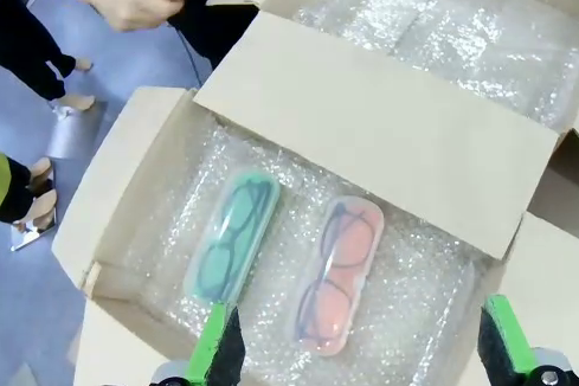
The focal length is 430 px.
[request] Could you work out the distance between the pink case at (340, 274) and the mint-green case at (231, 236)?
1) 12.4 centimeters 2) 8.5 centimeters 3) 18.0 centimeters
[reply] 1
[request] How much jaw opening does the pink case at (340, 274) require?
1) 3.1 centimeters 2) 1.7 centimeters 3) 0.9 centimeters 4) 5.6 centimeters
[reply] 4
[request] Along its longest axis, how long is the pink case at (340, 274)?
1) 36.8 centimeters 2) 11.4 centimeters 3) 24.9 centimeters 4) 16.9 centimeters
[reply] 4
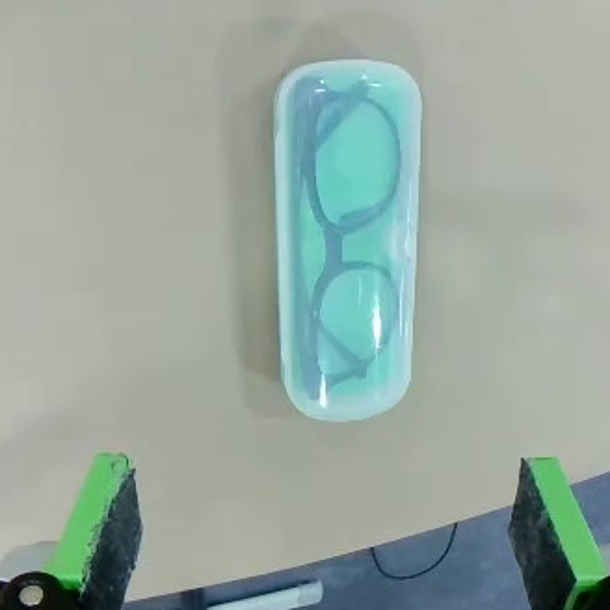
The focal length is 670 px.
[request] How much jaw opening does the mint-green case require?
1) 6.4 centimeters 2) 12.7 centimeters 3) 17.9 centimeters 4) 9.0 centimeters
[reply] 1
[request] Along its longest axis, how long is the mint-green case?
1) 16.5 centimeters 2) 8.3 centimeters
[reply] 1
